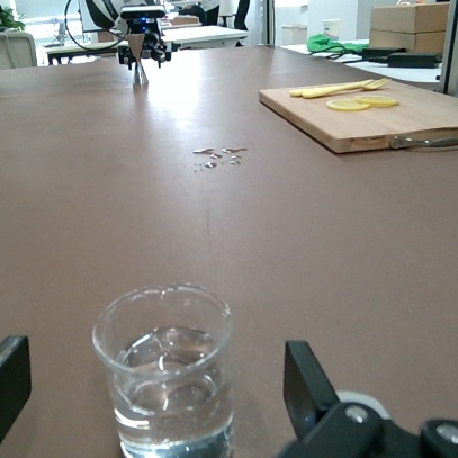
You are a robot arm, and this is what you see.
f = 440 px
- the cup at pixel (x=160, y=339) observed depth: 21.9 cm.
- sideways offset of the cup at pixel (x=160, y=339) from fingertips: Left 0.4 cm.
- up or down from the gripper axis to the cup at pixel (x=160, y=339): Down.
